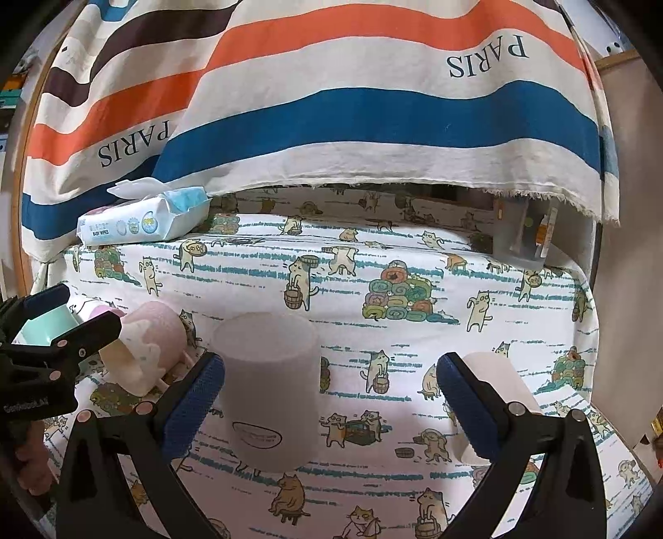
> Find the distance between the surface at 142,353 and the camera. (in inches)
7.3 in from the camera.
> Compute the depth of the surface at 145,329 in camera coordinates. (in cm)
20.2 cm or so.
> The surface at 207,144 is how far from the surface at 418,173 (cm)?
The distance is about 27.2 cm.
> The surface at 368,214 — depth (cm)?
It's roughly 37.8 cm from the lens.
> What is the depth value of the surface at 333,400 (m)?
Around 0.245 m.
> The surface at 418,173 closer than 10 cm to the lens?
no
